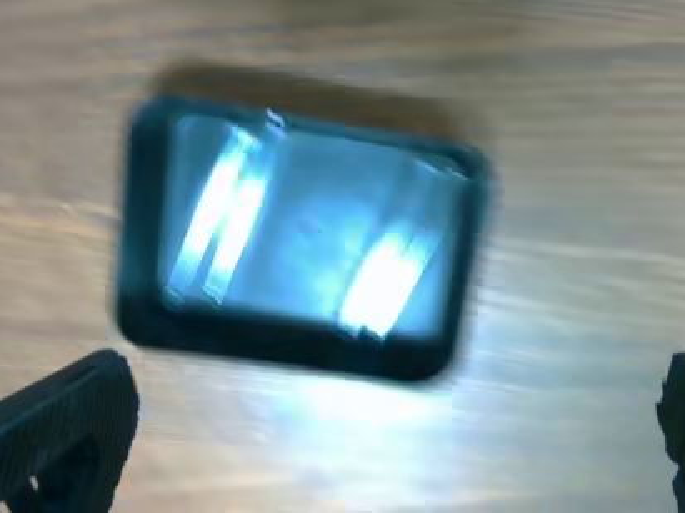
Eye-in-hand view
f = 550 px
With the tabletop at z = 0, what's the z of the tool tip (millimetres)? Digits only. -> 210
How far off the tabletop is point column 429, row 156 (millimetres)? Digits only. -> 0
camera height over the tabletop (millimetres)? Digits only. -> 302
